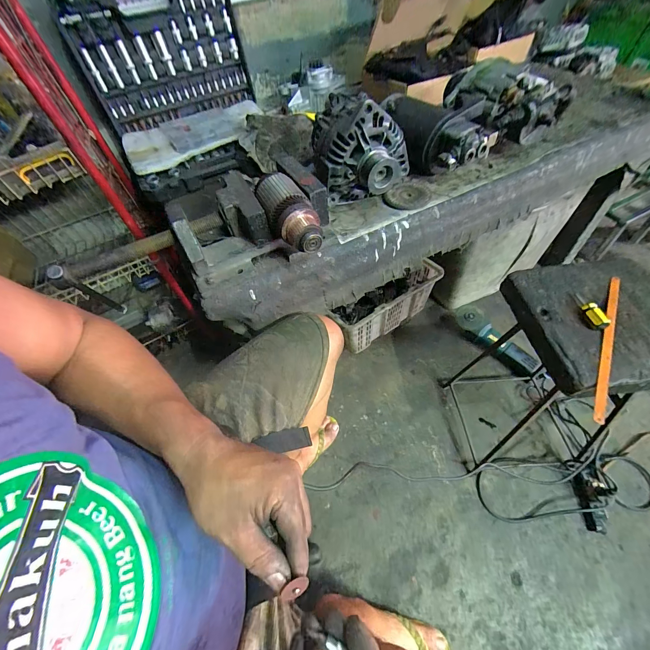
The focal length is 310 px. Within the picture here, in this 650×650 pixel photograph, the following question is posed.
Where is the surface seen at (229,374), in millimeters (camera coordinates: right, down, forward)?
(-150, 78, 483)

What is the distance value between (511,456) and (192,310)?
1.009 meters

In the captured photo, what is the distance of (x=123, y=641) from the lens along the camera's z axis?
0.665ft

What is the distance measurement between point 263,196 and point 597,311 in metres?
0.563

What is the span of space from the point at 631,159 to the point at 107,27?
1293 millimetres

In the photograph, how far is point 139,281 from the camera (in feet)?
3.330

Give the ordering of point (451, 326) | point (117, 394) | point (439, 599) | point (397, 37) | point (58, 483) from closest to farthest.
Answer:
point (58, 483) < point (117, 394) < point (439, 599) < point (397, 37) < point (451, 326)

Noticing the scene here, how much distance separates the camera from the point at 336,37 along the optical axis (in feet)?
2.709

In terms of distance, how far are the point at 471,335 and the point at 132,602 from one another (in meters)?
1.021

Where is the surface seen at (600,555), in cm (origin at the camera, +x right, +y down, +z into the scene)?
(61.9, 51.8, 69.0)

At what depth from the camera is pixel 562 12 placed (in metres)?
1.210

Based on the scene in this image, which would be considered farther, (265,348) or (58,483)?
(265,348)

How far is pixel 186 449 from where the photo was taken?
0.281 meters

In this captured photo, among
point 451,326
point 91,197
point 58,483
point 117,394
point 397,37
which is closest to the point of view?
point 58,483

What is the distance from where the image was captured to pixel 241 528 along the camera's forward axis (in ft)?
0.815

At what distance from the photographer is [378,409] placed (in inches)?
37.03

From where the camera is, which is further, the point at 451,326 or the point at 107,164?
the point at 451,326

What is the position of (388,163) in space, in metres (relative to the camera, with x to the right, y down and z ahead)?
(0.107, -0.273, 0.518)

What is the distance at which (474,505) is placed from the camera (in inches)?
30.26

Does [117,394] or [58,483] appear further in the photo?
[117,394]

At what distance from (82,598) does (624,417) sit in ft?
3.875

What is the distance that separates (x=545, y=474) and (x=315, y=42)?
1303 millimetres

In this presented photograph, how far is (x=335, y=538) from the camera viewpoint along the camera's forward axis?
749mm
